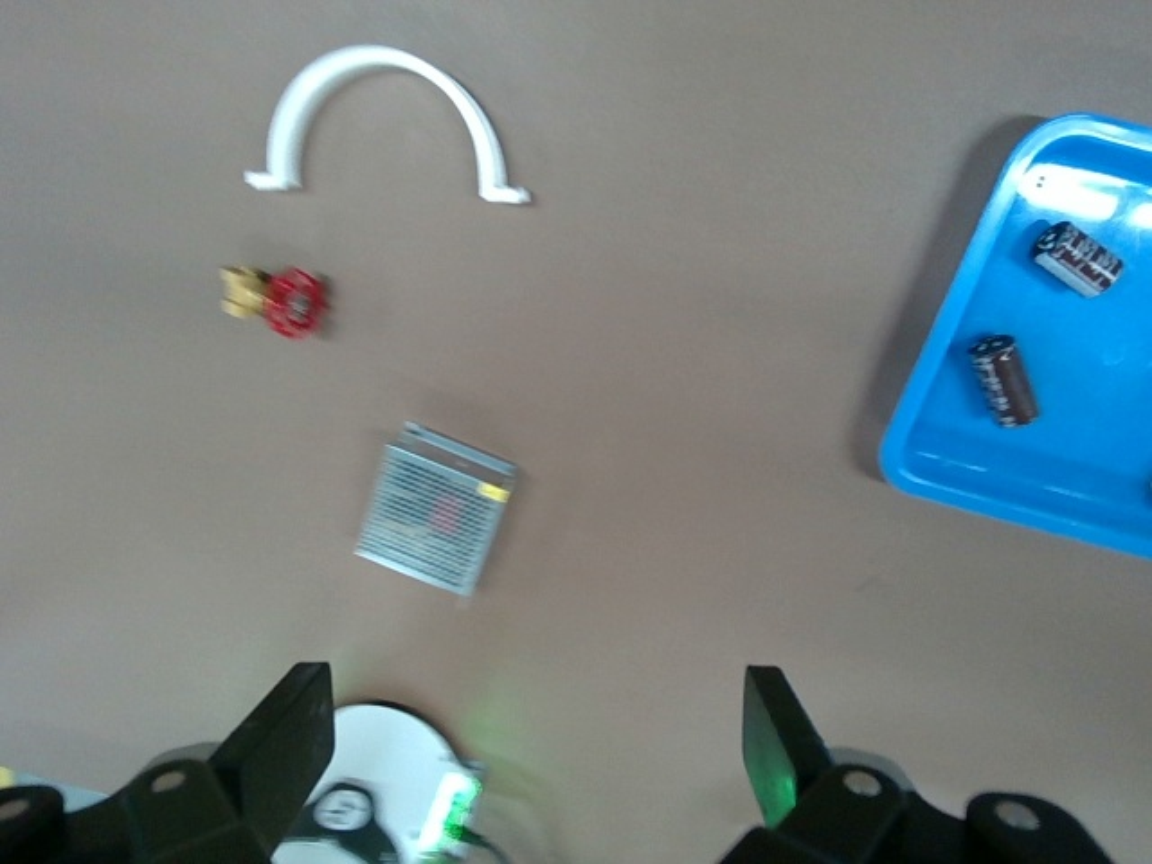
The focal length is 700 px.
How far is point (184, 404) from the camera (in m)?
0.597
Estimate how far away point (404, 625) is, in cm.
65.4
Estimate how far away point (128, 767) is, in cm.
77.6
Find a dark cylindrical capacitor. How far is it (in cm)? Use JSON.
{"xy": [998, 364], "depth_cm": 46.9}
